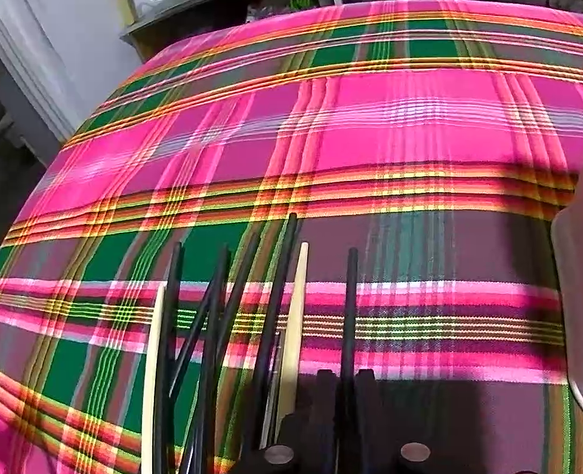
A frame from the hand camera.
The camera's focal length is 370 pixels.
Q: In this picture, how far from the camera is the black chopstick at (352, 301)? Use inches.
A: The black chopstick at (352, 301) sits about 5.6 in away.
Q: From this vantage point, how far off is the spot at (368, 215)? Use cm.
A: 16.5 cm, roughly.
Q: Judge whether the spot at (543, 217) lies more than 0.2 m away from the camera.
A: No.
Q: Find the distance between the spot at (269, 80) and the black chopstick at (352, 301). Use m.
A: Roughly 0.220 m.
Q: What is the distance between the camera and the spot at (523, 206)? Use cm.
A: Its depth is about 14.2 cm.
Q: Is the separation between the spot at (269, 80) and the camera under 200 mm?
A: No.
